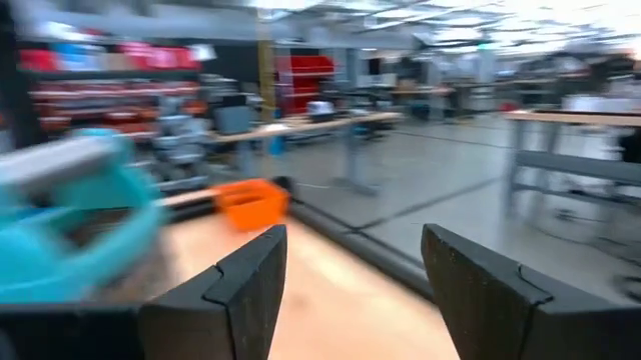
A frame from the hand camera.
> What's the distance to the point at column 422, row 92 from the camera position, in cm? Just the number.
547.9
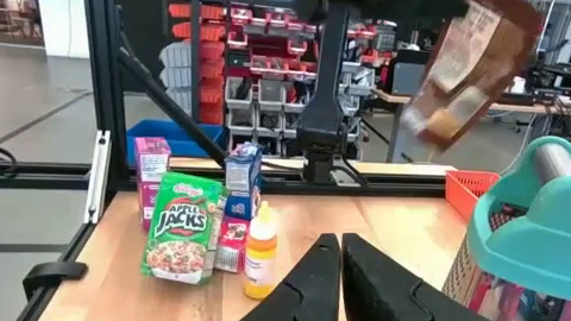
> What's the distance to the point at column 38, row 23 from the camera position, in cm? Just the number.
489.9
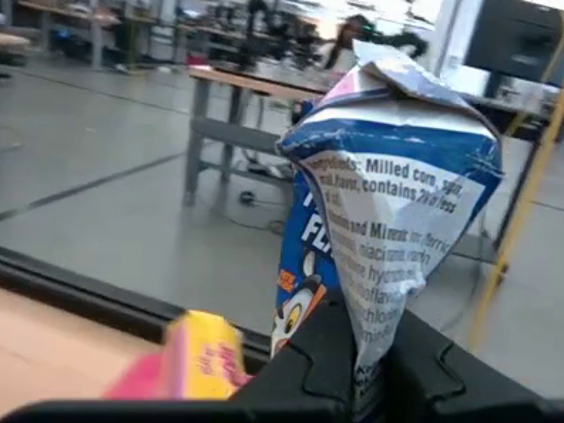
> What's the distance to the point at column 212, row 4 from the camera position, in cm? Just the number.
478.3
